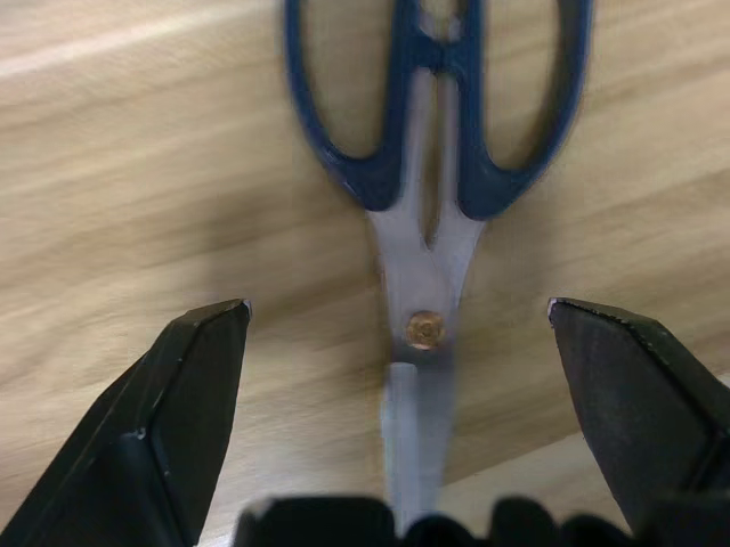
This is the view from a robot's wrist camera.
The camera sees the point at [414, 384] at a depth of 4.8 in.
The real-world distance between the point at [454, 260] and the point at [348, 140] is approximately 1.7 in.
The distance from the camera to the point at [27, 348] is 4.7 in.
